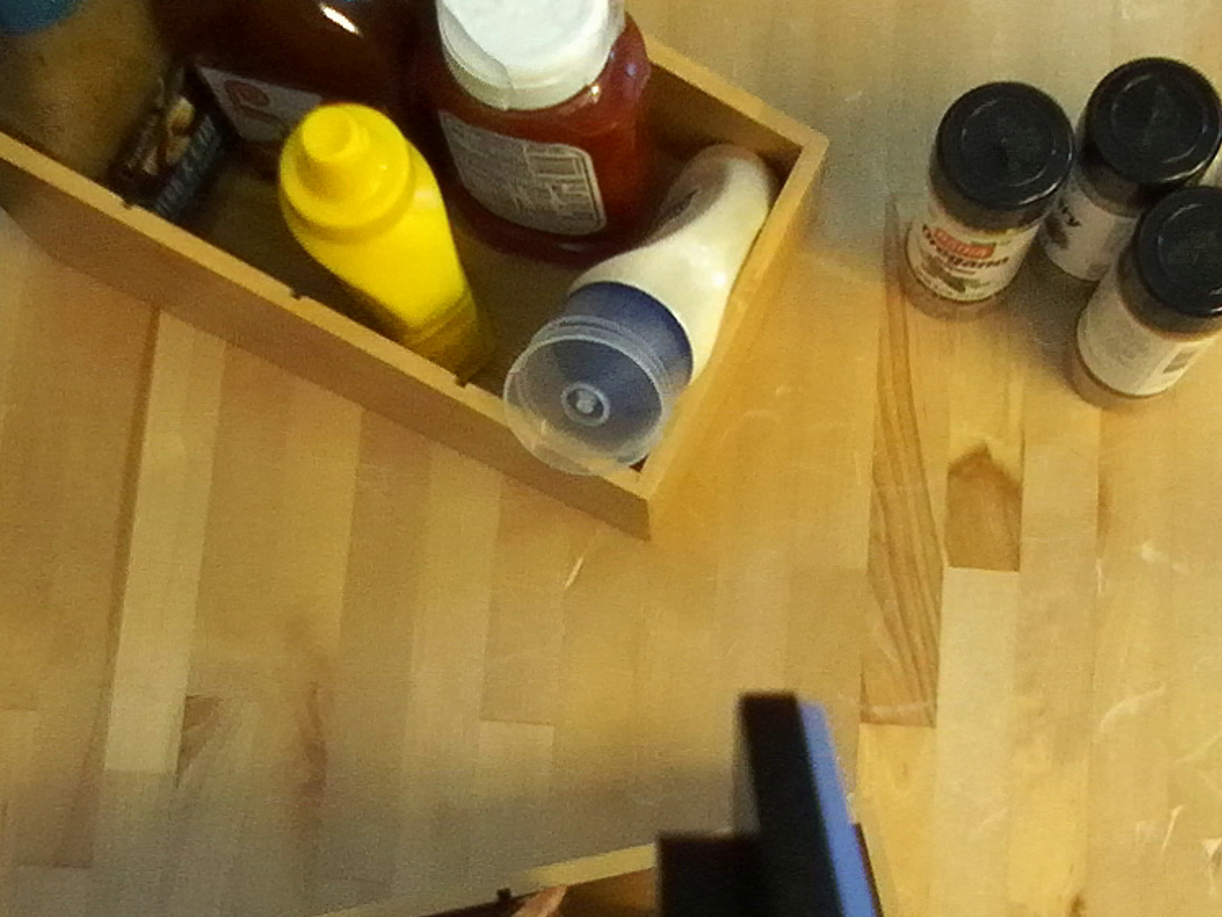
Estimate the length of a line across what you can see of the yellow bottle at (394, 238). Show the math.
Actual size ≈ 4.0 cm
Opposite edges: (345, 281), (442, 198)
Size in pixels = √((442 - 345)² + (281 - 198)²) = 128 px
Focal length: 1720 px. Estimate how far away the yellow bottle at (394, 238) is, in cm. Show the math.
Distance = focal length × actual size / size in pixels = 1720 × 4.0 / 128 = 53.8 cm
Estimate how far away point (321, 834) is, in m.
0.638
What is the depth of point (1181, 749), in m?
0.626
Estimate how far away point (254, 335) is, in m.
0.636
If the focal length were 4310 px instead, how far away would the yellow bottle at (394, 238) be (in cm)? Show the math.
Distance = focal length × actual size / size in pixels = 4310 × 4.0 / 128 = 134.7 cm
